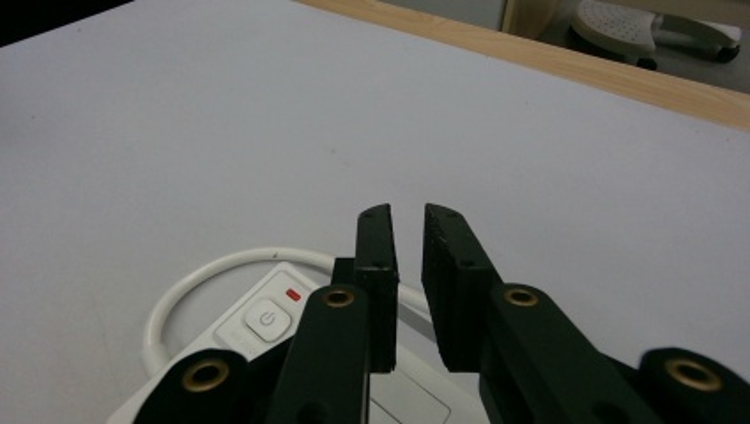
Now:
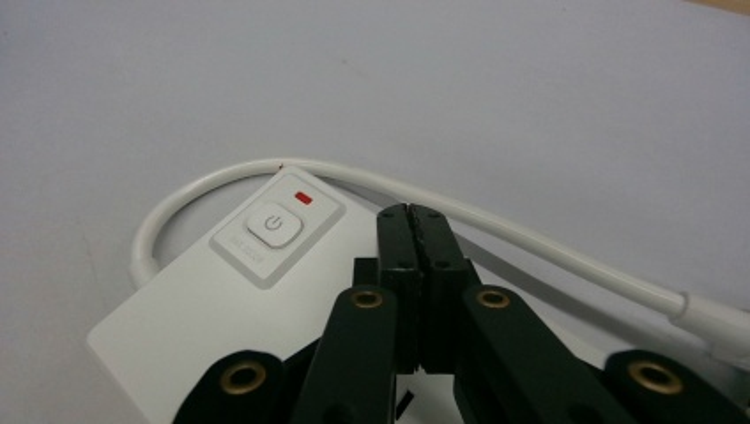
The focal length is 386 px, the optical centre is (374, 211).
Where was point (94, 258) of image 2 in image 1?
[109, 341]
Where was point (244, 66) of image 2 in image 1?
[246, 154]
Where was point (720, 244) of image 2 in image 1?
[651, 331]
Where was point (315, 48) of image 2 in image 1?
[309, 137]
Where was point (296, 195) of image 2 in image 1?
[287, 292]
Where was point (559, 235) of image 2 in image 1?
hidden
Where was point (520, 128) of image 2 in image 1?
[485, 218]
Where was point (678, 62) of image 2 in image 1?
[623, 156]
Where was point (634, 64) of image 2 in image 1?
[585, 157]
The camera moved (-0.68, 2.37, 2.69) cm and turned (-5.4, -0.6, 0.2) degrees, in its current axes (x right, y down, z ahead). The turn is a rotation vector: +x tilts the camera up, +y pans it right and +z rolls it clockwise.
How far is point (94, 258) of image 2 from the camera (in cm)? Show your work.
Same point in image 1: (109, 341)
Lens distortion: small
Without the rotation = (109, 341) rotated by (5.4, 0.6, -0.2) degrees = (122, 302)
Shift in y = 302 - 258 = 44 px
Pixels from centre = 302 - 211 = 91 px
Depth = (focal length * move down - pixels from centre * move ahead) / shift = (386 * 2.37 - 91 * 2.69) / 44 = (914.82 - 244.79) / 44 = 670.03 / 44 = 15.2 cm
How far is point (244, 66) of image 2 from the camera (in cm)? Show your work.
Same point in image 1: (246, 154)
Lens distortion: small
Without the rotation = (246, 154) rotated by (5.4, 0.6, -0.2) degrees = (248, 117)
Shift in y = 117 - 66 = 51 px
Pixels from centre = 117 - 211 = -94 px
Depth = (focal length * move down - pixels from centre * move ahead) / shift = (386 * 2.37 - (-94) * 2.69) / 51 = (914.82 - (-252.86)) / 51 = 1167.68 / 51 = 22.9 cm
